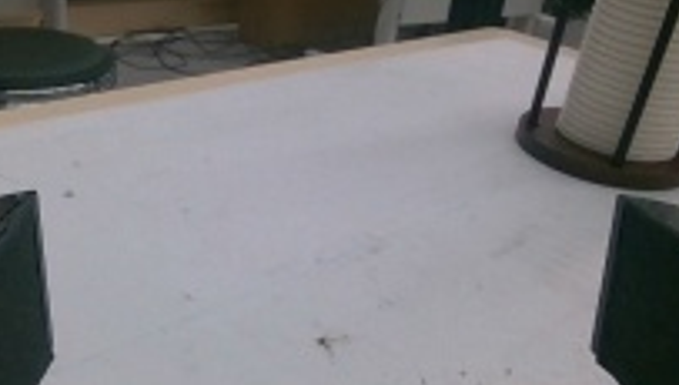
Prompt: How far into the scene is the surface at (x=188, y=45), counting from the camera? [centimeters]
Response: 286.3

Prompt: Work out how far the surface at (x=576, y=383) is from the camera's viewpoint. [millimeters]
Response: 275

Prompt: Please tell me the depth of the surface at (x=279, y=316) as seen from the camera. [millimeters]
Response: 284

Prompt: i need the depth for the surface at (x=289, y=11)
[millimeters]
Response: 2832

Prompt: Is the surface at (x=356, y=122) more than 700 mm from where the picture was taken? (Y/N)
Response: N

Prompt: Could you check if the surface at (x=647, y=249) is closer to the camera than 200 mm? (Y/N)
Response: Y

